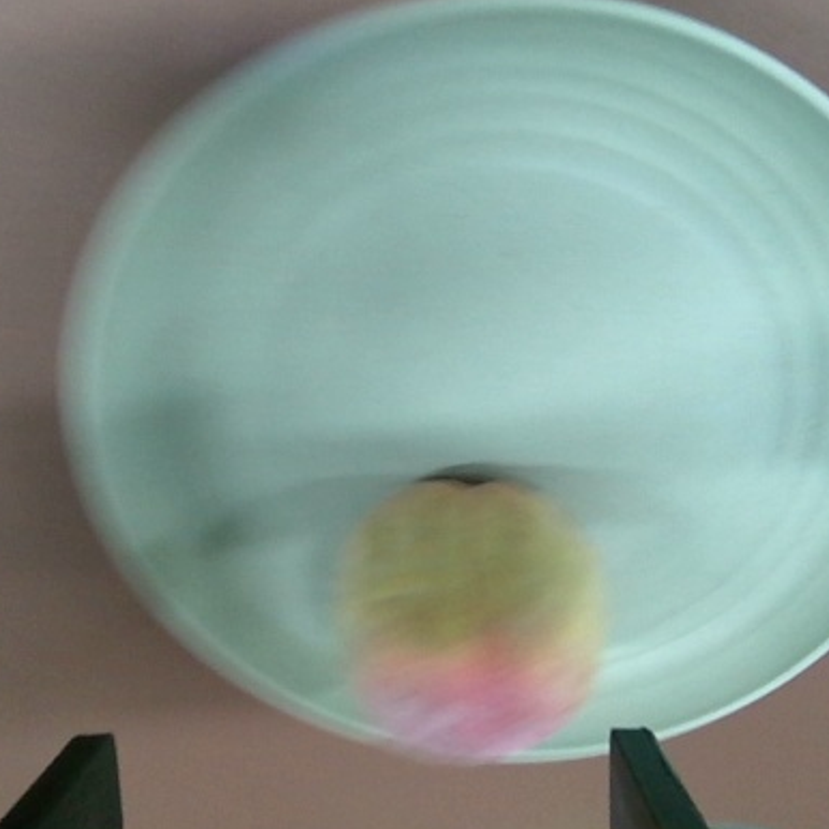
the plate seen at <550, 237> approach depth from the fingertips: 0.06 metres.
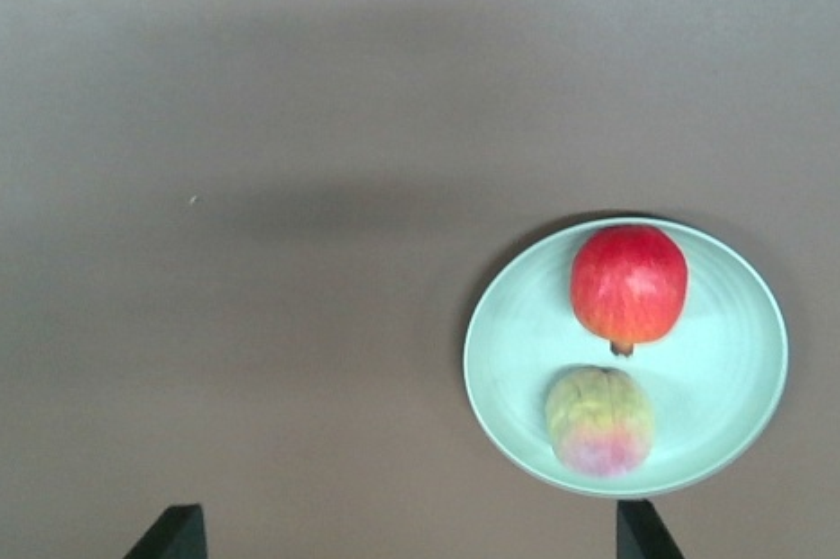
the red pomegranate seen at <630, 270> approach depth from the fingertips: 0.26 metres.
